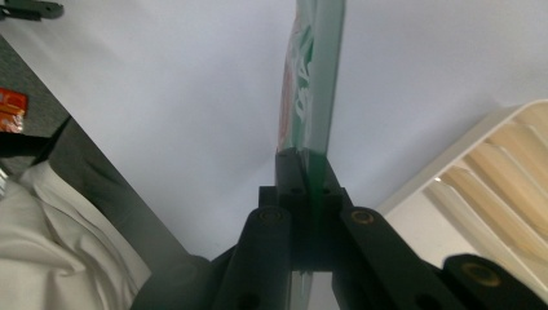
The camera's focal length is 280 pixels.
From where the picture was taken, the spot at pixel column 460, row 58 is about 274 mm away.
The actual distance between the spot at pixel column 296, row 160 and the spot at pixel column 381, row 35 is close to 226 mm.
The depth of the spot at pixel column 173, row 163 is 325 mm.
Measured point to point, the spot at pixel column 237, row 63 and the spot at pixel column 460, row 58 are 225 mm apart.
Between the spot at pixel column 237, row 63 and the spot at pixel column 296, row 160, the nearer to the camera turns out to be the spot at pixel column 296, row 160.
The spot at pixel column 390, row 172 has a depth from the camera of 296 mm.
